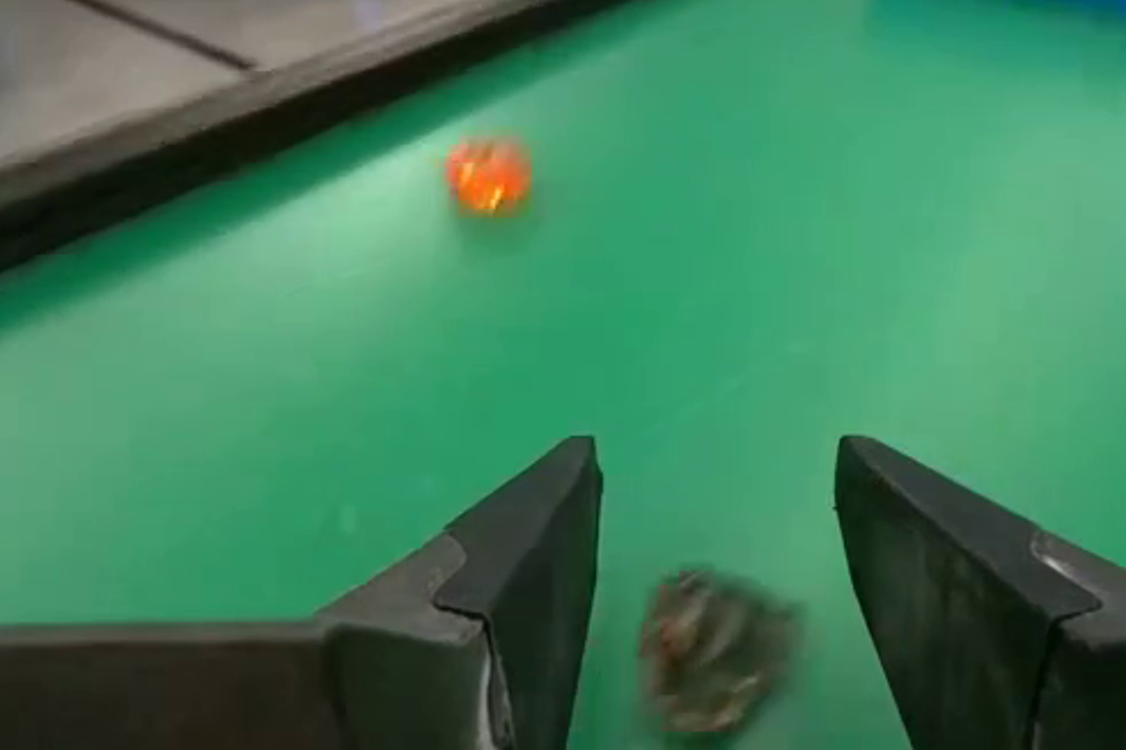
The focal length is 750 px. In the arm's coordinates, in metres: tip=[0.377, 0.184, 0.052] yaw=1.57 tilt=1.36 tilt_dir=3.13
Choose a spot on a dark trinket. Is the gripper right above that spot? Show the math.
Dark trinket: pixel (716, 650)
Going straight down, the gripper lands at: (704, 607)
Error right in the picture ≈ 0.002 m
Error up in the picture ≈ -0.008 m
Picture right, in the arm's axes = (cos(yaw), sin(yaw)) = (cos(1.57), sin(1.57)) = (0.001, 1.000)
Picture up, in the arm's axes = (-sin(yaw), cos(yaw)) = (-1.000, 0.001)
Move = error right · picture right + error up · picture up = 0.002 · (0.001, 1.000) + (-0.008) · (-1.000, 0.001) = (0.008, 0.002) m
Target = tip + move = (0.377, 0.184) + (0.008, 0.002) = (0.385, 0.186) m
Length of the move = √(0.008² + 0.002²) = 0.008 m
Lined up (within 0.02 m)? 0.008 < 0.02, so yes
